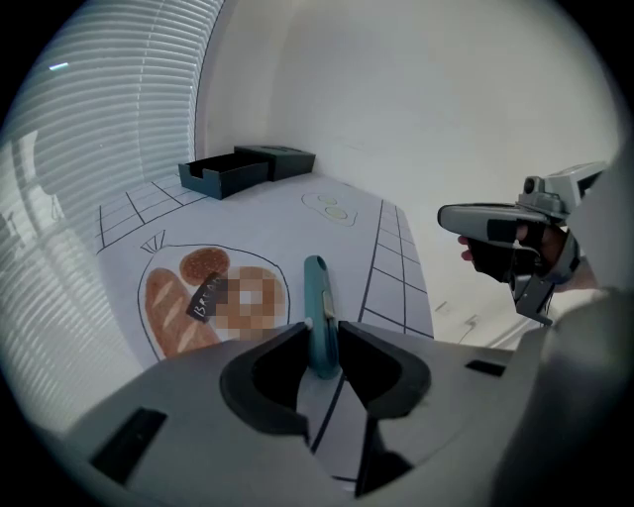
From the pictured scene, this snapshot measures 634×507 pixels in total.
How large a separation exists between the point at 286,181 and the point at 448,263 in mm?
651

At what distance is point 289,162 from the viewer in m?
0.360

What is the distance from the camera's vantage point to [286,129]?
0.455m

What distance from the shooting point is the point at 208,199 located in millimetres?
215

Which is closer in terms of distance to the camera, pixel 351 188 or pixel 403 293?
pixel 403 293

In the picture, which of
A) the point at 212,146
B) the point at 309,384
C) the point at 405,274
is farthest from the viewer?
the point at 212,146

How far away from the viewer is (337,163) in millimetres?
471

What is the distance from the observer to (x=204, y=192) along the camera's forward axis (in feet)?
0.727

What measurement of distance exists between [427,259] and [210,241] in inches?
26.19

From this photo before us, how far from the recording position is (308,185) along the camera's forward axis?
38.0 cm

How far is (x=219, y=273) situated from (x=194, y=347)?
6.8cm

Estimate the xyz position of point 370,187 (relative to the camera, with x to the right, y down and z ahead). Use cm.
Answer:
(18.1, -22.3, 47.3)

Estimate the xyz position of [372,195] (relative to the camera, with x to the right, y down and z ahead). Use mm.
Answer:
(187, -195, 475)

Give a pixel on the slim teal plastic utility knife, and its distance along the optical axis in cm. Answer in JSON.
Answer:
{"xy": [315, 292], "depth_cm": 11.6}

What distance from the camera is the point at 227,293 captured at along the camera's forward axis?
115 millimetres

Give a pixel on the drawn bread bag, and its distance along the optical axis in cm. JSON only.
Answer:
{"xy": [188, 298], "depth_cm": 9.9}

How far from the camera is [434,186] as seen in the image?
39.0cm

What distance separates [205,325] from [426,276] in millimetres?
711

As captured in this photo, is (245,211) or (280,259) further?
(245,211)
